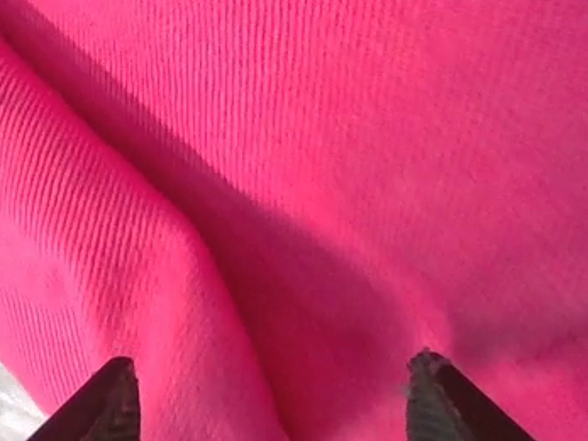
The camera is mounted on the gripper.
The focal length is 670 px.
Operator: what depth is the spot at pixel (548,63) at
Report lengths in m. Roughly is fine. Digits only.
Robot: 0.09
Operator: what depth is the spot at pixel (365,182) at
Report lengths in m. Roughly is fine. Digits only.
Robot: 0.11
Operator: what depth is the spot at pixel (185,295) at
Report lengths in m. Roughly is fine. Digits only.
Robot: 0.12
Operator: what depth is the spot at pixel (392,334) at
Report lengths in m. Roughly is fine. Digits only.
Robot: 0.12
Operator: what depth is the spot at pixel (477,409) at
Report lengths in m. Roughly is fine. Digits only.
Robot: 0.08
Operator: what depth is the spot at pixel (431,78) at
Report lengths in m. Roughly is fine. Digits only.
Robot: 0.10
